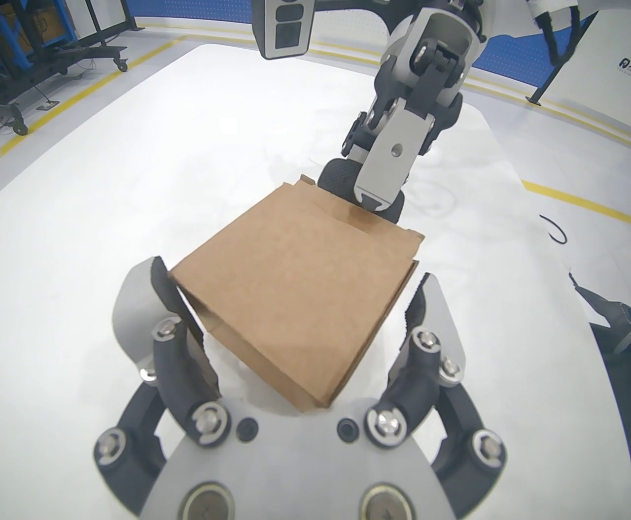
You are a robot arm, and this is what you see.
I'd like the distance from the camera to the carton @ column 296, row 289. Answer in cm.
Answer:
Maybe 9.5 centimeters.
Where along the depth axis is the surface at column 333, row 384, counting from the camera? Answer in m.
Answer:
Maybe 0.080 meters.
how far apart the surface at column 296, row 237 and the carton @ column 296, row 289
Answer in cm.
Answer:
Approximately 2.8 centimeters.
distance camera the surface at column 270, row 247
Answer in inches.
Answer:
Depth: 4.2 inches.
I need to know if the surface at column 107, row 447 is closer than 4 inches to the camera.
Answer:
Yes
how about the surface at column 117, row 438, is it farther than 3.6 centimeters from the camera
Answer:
Yes
